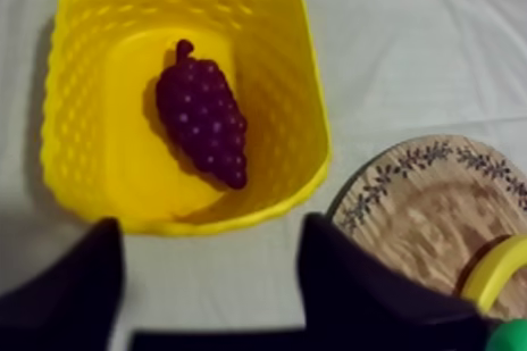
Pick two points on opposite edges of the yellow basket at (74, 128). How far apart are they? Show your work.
Physical span ≈ 19.3 cm
Edges: (44, 88), (321, 88)
Span in the image = 321 - 44 = 277 px
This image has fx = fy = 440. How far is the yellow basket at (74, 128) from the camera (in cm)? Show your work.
Distance = focal length · physical span / span in the image = 440 · 19.3 / 277 = 30.7 cm
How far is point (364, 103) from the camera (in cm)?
43.2
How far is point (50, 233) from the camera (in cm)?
36.1
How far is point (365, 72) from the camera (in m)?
0.446
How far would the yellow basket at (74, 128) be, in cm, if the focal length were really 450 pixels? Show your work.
Distance = focal length · physical span / span in the image = 450 · 19.3 / 277 = 31.4 cm
